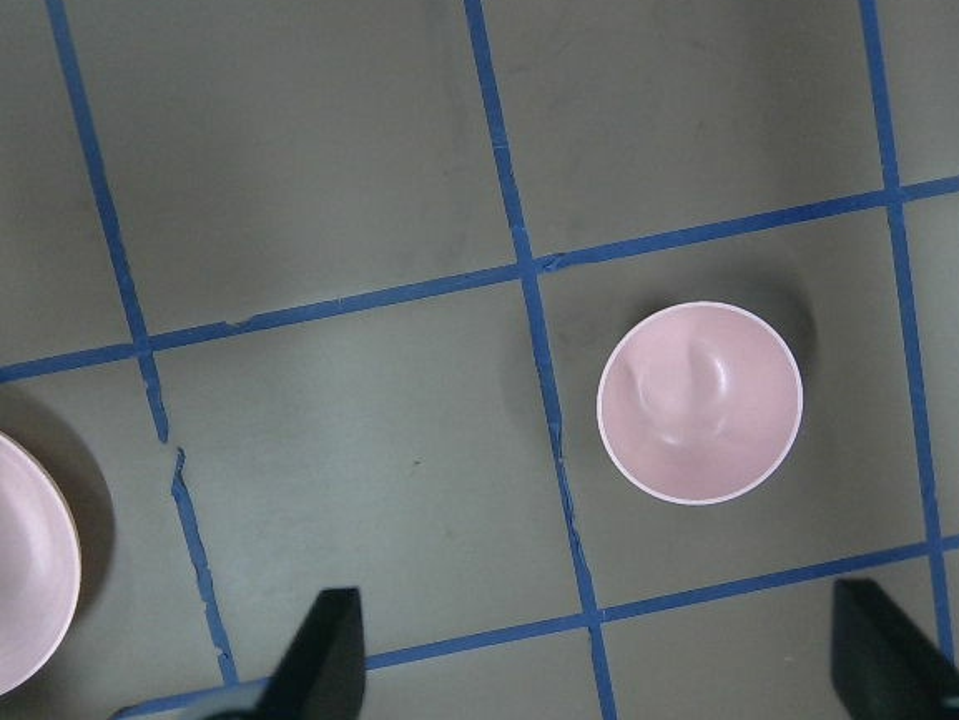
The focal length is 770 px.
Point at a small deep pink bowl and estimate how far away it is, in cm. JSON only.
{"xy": [698, 401], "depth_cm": 49.2}
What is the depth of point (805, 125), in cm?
47.4
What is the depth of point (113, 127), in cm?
45.5
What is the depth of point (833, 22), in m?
0.47
